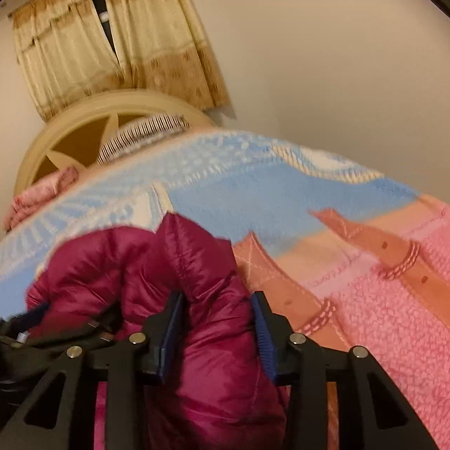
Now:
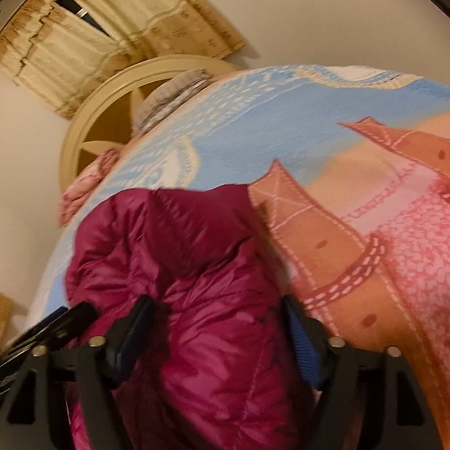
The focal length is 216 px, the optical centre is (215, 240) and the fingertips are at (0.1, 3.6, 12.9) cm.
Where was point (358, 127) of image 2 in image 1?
[322, 217]
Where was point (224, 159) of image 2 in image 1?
[200, 218]
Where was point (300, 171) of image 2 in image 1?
[271, 246]
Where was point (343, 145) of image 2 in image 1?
[308, 230]
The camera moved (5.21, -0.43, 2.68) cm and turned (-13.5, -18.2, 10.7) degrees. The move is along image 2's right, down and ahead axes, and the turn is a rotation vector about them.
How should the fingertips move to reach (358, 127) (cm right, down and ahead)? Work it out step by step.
Match in image 1: (322, 217)
Lens distortion: too large to triangulate
Depth by eye ≈ 13.9 cm
Right of the camera ≈ 12.6 cm
Down from the camera ≈ -9.9 cm
Offset = (right, down, depth) − fingertips = (12.6, -9.9, 13.9) − (0.1, 3.6, 12.9) = (12.5, -13.5, 1.0) cm
If I closed now, would that point be between the fingertips? no
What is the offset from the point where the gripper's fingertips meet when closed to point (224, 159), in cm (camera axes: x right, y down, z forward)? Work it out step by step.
Match in image 1: (200, 218)
Lens distortion: small
Corrected for the turn = (200, 218) rotated by (13.5, 18.2, -10.7) degrees = (261, 160)
Shift in x = 261 − 224 = 37 px
Pixels from centre = 261 − 215 = 46 px
Depth = (focal length × move right − pixels from centre × move ahead) / shift = (216 × 5.21 − 46 × 2.68) / 37 = (1125.36 − 123.28) / 37 = 1002.08 / 37 = 27.1 cm
Right of the camera ≈ 1.3 cm
Down from the camera ≈ -10.7 cm
Offset = (right, down, depth) − fingertips = (1.3, -10.7, 27.1) − (0.1, 3.6, 12.9) = (1.2, -14.3, 14.2) cm
If I closed now, would that point be between the fingertips? no
